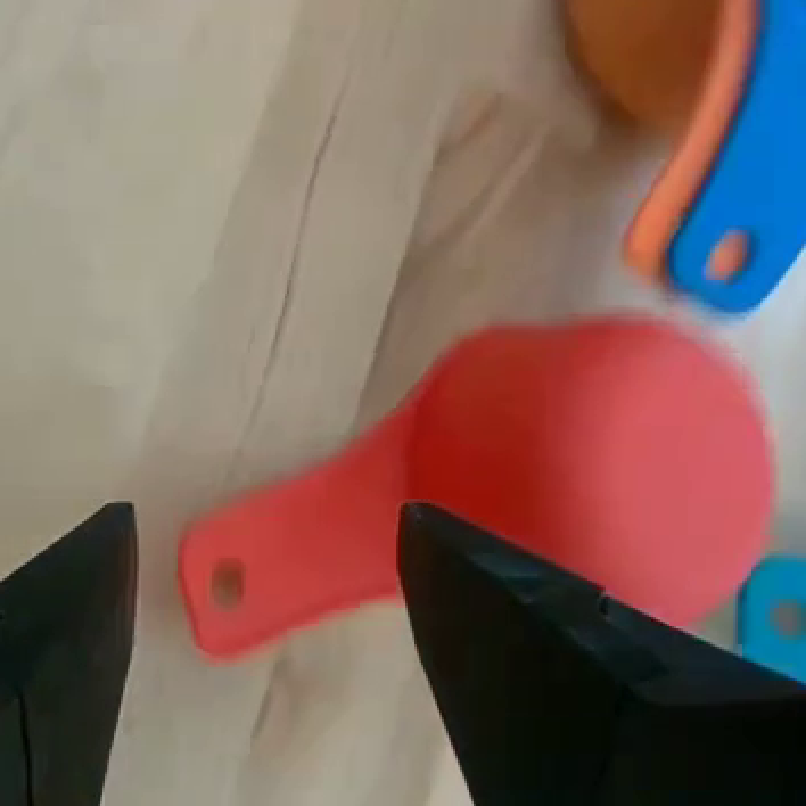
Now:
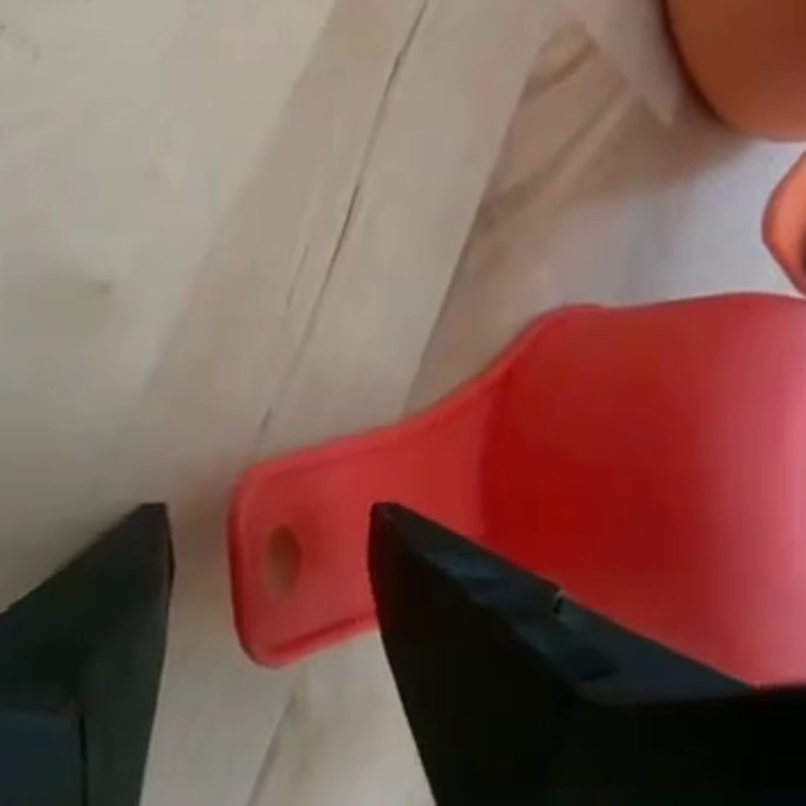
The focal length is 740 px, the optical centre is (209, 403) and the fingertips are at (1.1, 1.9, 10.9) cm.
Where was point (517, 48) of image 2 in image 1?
[425, 126]
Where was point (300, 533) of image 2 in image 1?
[244, 561]
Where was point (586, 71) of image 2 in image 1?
[498, 121]
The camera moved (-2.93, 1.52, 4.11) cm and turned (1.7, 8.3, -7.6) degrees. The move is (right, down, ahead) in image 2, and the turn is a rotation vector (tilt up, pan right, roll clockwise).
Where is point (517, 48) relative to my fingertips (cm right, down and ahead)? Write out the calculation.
Match in image 1: (425, 126)
Lens distortion: small
Corrected for the turn = (425, 126) rotated by (-1.7, -8.3, 7.6) degrees = (343, 182)
Parallax in x = 343 - 517 = -174 px
Pixels from centre = 343 - 209 = 134 px
Depth = (focal length * move right - pixels from centre * move ahead) / parallax = (740 * (-2.93) - 134 * 4.11) / (-174) = (-2168.2 - 550.74) / (-174) = -2718.94 / (-174) = 15.6 cm
Right of the camera: about 6.6 cm
Down from the camera: about -7.6 cm
From the fingertips = (right, down, depth) - fingertips = (6.6, -7.6, 15.6) - (1.1, 1.9, 10.9) = (5.5, -9.5, 4.7) cm
If I closed now, would that point be between the fingertips? no
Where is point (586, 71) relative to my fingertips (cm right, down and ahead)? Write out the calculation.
Match in image 1: (498, 121)
Lens distortion: small
Corrected for the turn = (498, 121) rotated by (-1.7, -8.3, 7.6) degrees = (409, 190)
Parallax in x = 409 - 586 = -177 px
Pixels from centre = 409 - 209 = 200 px
Depth = (focal length * move right - pixels from centre * move ahead) / parallax = (740 * (-2.93) - 200 * 4.11) / (-177) = (-2168.2 - 822) / (-177) = -2990.2 / (-177) = 16.9 cm
Right of the camera = (x - centre x) * depth / focal length = (586 - 209) * 16.9 / 740 = 8.6 cm
Down from the camera = (y - centre y) * depth / focal length = (71 - 403) * 16.9 / 740 = -7.6 cm
From the fingertips = (right, down, depth) - fingertips = (8.6, -7.6, 16.9) - (1.1, 1.9, 10.9) = (7.5, -9.5, 6.0) cm
If I closed now, would that point be between the fingertips? no
